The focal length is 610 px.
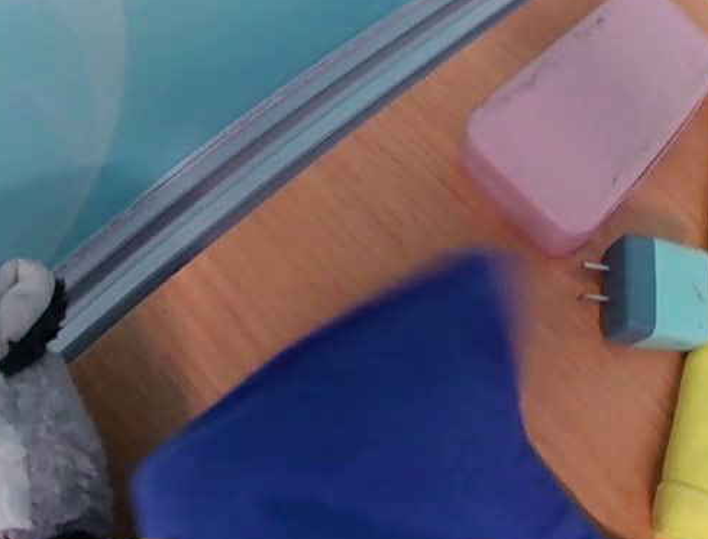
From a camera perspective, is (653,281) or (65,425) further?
(653,281)

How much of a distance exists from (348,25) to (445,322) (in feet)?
0.60

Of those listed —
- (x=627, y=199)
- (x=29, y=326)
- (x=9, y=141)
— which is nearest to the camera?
(x=29, y=326)

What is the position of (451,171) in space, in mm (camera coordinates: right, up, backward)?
(42, 42, -261)

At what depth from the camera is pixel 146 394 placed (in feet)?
0.74

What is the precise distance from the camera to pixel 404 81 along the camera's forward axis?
1.024 feet

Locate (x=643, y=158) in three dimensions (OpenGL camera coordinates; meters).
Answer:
(0.125, 0.048, -0.237)

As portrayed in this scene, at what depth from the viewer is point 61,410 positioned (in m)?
0.17

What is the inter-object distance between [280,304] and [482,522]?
0.12m

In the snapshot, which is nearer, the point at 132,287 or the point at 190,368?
the point at 190,368

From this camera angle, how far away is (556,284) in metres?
0.24

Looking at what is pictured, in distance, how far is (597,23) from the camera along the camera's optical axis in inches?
10.15

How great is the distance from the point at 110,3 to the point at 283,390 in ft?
0.53

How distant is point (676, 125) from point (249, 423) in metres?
0.23

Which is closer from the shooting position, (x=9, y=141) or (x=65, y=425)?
(x=65, y=425)

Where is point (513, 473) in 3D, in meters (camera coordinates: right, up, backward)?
(0.061, -0.076, -0.215)

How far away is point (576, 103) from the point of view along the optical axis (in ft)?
0.79

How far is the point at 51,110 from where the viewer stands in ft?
0.72

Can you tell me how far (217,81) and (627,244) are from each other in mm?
203

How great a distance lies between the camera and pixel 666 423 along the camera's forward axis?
225 millimetres

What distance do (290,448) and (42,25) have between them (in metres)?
0.18

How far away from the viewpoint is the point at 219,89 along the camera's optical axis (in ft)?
0.95

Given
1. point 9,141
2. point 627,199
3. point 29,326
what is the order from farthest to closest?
1. point 627,199
2. point 9,141
3. point 29,326
